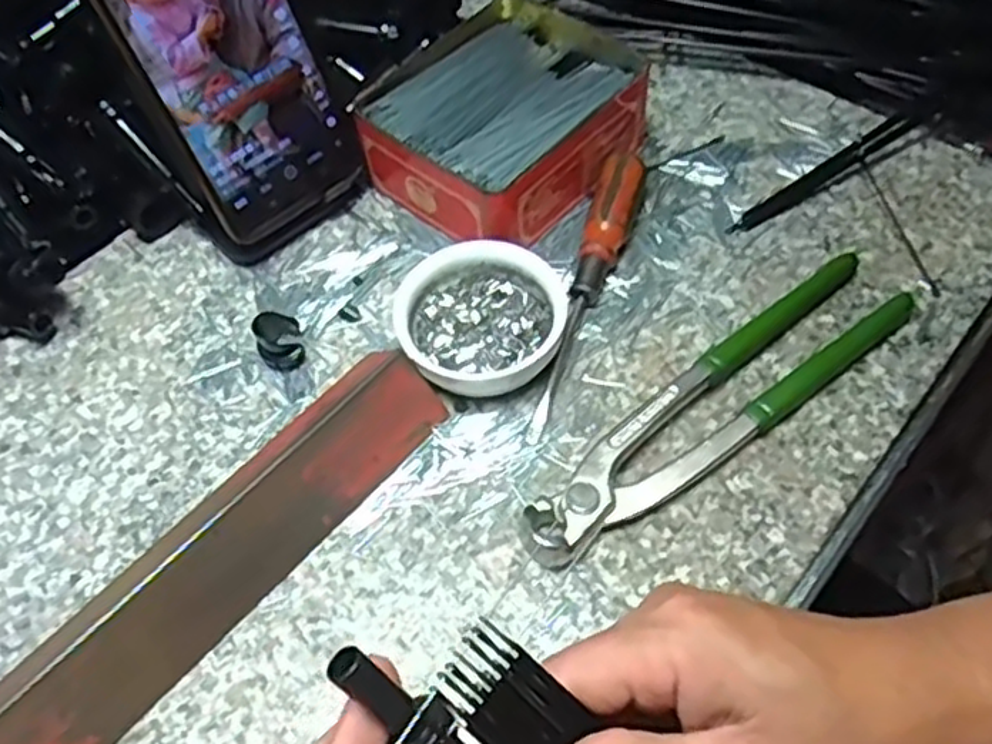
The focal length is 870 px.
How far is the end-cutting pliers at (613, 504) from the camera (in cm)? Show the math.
Edges: (540, 564), (904, 293)
True size across the line of sight ≈ 18.8 cm
Apparent size = √((904 - 540)² + (564 - 293)²) = 454 px
Depth = focal length × true size / apparent size = 870 × 18.8 / 454 = 36.0 cm
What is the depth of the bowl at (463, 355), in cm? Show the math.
Edges: (391, 317), (567, 317)
True size across the line of sight ≈ 7.7 cm
Apparent size = 567 - 391 = 176 px
Depth = focal length × true size / apparent size = 870 × 7.7 / 176 = 38.1 cm
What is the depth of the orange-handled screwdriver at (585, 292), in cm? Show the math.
Edges: (633, 154), (535, 442)
True size across the line of sight ≈ 13.7 cm
Apparent size = √((633 - 535)² + (442 - 154)²) = 304 px
Depth = focal length × true size / apparent size = 870 × 13.7 / 304 = 39.2 cm
